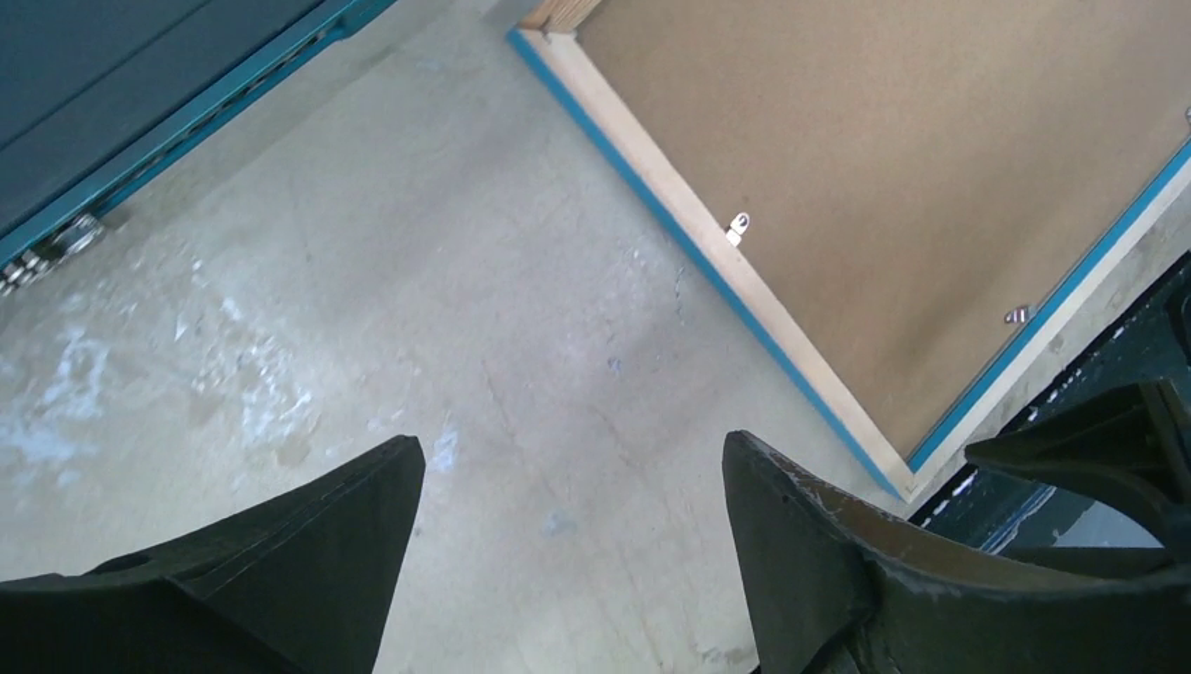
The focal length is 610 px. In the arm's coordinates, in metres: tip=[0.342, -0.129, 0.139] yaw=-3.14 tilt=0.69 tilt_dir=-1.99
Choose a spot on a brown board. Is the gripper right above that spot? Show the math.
Brown board: pixel (931, 136)
Spot straight below the gripper: (492, 340)
Gap right in the image ≈ 0.235 m
Gap up in the image ≈ 0.098 m
Image right, in the arm's axes = (cos(yaw), sin(yaw)) = (cos(-3.14), sin(-3.14)) = (-1.000, -0.002)
Image up, in the arm's axes = (-sin(yaw), cos(yaw)) = (0.002, -1.000)
Move = gap right × image right + gap up × image up = 0.235 × (-1.000, -0.002) + 0.098 × (0.002, -1.000) = (-0.235, -0.098) m
New position = tip + move = (0.342, -0.129) + (-0.235, -0.098) = (0.107, -0.227) m
Distance to move = √((-0.235)² + (-0.098)²) = 0.255 m
Lined up (within 0.02 m)? 0.255 ≥ 0.02, so no
